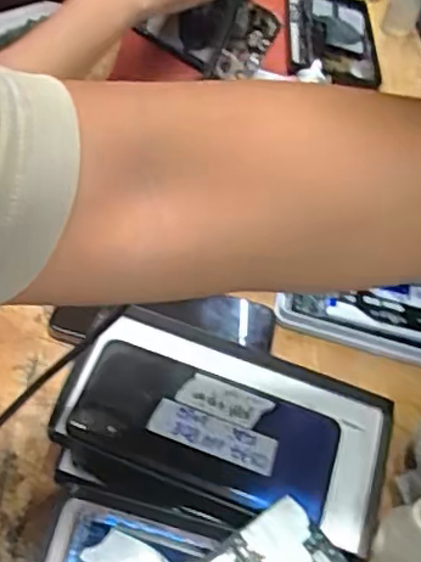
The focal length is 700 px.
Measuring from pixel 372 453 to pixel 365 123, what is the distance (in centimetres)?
23.6

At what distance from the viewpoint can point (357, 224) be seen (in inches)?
11.24

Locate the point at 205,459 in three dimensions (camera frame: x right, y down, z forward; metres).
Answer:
(-0.004, 0.103, 0.406)

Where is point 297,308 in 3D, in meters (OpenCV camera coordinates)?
(0.061, 0.020, 0.522)

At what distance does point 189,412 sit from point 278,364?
0.243 feet

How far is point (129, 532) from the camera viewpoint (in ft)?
1.238

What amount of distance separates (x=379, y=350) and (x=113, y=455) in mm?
219

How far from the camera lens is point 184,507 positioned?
0.389m

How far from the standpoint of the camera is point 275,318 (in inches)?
20.57

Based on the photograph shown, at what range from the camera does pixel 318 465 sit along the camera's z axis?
412 mm

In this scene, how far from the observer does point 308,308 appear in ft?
1.714

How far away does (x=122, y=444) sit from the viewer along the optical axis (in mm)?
406

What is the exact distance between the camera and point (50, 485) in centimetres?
40.9

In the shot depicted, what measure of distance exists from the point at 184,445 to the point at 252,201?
0.607 feet

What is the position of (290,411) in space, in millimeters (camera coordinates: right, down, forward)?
(47, 80, 434)

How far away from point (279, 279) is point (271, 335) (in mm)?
212

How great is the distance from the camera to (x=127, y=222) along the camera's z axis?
0.265m

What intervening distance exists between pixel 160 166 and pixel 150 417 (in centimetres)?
19.4
